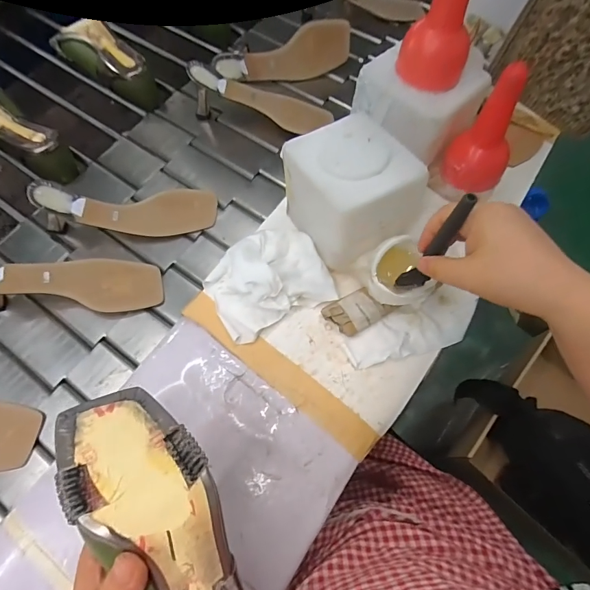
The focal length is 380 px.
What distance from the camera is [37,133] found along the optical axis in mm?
559

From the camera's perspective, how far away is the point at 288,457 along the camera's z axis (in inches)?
15.02

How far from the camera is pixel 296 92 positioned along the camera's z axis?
0.66 meters

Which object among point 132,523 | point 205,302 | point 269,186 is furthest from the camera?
point 269,186

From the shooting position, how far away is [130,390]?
292mm

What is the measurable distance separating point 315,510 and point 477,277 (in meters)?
0.26

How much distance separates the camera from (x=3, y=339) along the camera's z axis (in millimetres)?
483

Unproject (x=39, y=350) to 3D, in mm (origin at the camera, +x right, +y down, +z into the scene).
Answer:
(-315, 69, 474)

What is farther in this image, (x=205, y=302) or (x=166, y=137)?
(x=166, y=137)

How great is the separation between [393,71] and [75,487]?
48.2 centimetres

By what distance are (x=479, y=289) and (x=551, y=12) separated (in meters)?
0.42

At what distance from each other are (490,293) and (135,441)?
280mm

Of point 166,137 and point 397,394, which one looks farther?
point 166,137

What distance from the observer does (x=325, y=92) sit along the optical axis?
26.05 inches

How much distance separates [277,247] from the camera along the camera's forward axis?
0.45 meters

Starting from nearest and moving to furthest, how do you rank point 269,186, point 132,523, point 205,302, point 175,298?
point 132,523 → point 205,302 → point 175,298 → point 269,186

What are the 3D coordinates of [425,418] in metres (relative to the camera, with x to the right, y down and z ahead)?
(0.362, 0.345, 1.071)

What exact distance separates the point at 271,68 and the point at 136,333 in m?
0.48

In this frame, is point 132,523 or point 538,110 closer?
point 132,523

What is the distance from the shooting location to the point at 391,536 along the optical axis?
37.1cm

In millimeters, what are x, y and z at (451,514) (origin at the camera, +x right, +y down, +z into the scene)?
(181, 254, 446)

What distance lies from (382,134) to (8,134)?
21.10 inches

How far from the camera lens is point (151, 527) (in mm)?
231
